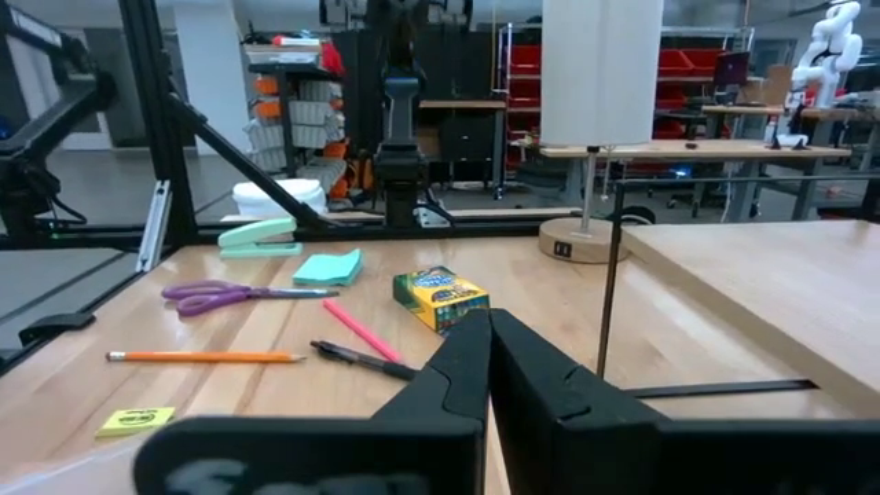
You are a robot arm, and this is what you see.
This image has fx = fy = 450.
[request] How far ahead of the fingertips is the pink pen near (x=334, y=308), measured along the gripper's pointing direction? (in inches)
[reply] About 14.0 in.
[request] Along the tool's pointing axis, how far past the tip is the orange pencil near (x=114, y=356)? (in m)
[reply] About 0.255 m, forward only.
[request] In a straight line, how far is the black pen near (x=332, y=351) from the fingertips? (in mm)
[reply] It measures 341 mm.
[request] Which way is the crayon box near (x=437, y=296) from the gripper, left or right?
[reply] Left!
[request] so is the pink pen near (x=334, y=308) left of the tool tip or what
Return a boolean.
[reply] True
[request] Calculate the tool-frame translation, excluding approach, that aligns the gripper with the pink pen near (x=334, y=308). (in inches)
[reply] The alignment correction needed for the pink pen near (x=334, y=308) in gripper coordinates is 5.2 in left and 7.3 in down.
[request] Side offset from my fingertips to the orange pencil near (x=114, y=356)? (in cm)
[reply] 31.8 cm left or so.
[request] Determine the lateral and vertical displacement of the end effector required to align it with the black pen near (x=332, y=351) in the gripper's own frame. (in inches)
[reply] The alignment correction needed for the black pen near (x=332, y=351) in the tool frame is 4.5 in left and 7.2 in down.
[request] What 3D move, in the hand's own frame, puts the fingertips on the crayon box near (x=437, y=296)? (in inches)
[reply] Move 0.6 in left, 6.3 in down and 13.2 in forward.
